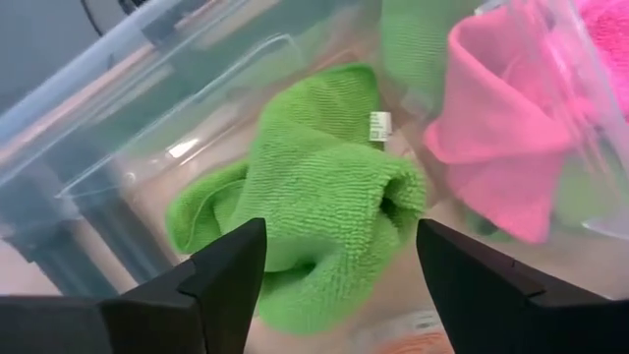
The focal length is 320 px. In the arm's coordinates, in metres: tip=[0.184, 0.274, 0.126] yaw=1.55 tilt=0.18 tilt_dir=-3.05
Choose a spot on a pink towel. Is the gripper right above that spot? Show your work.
Pink towel: at (501, 137)
Spot straight below the gripper: (341, 212)
Offset right in the picture ≈ 0.094 m
Offset up in the picture ≈ 0.031 m
Picture right, in the arm's axes = (cos(yaw), sin(yaw)) = (cos(1.55), sin(1.55)) = (0.021, 1.000)
Picture up, in the arm's axes = (-sin(yaw), cos(yaw)) = (-1.000, 0.021)
Move = offset right × picture right + offset up × picture up = 0.094 × (0.021, 1.000) + 0.031 × (-1.000, 0.021) = (-0.029, 0.095) m
Target = tip + move = (0.184, 0.274) + (-0.029, 0.095) = (0.155, 0.369) m
Distance to move = √((-0.029)² + 0.095²) = 0.099 m
Lined up (within 0.02 m)? 0.099 ≥ 0.02, so no
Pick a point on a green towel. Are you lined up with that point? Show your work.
Green towel: at (335, 193)
Spot straight below the gripper: (341, 212)
Offset right in the picture ≈ -0.002 m
Offset up in the picture ≈ 0.007 m
Picture right, in the arm's axes = (cos(yaw), sin(yaw)) = (cos(1.55), sin(1.55)) = (0.021, 1.000)
Picture up, in the arm's axes = (-sin(yaw), cos(yaw)) = (-1.000, 0.021)
Move = offset right × picture right + offset up × picture up = -0.002 × (0.021, 1.000) + 0.007 × (-1.000, 0.021) = (-0.007, -0.002) m
Target = tip + move = (0.184, 0.274) + (-0.007, -0.002) = (0.177, 0.272) m
Distance to move = √((-0.007)² + (-0.002)²) = 0.007 m
Lined up (within 0.02 m)? 0.007 < 0.02, so yes
